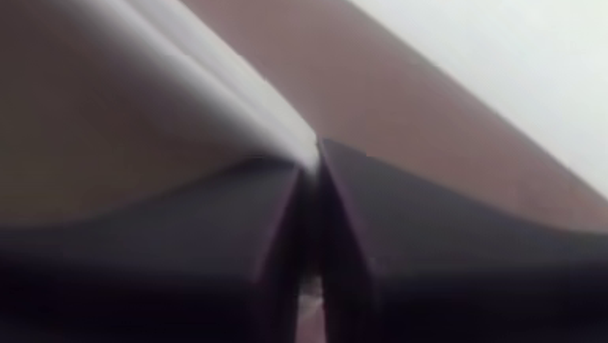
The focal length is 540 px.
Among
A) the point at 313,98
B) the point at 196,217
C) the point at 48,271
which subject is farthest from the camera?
the point at 313,98

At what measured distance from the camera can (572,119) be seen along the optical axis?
43.0cm

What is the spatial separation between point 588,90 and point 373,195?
42.3cm

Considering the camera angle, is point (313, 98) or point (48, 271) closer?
point (48, 271)

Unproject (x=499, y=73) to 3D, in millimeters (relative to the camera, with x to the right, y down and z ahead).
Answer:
(167, -78, 438)

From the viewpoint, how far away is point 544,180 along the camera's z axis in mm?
342

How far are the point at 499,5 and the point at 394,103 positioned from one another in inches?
6.33

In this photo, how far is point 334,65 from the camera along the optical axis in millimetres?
343

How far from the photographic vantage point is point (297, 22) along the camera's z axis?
346 mm

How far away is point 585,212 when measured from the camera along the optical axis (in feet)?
1.12

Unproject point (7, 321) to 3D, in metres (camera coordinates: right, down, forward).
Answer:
(-0.025, 0.015, 0.042)

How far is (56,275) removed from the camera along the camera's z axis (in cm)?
4.0

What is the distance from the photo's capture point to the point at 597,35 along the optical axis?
39.1cm

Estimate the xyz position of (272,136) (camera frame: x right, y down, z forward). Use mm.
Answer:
(-6, -7, 103)

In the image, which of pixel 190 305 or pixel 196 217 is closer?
pixel 190 305

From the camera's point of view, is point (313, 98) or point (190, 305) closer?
point (190, 305)

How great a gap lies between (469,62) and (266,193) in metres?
0.41

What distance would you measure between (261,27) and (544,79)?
0.822 feet

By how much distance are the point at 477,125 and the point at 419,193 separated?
11.57 inches

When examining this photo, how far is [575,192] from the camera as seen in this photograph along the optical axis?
0.34 meters

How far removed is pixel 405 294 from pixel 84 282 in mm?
25

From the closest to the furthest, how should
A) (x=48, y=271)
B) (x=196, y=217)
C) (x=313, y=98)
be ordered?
(x=48, y=271)
(x=196, y=217)
(x=313, y=98)

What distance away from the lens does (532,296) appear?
41mm
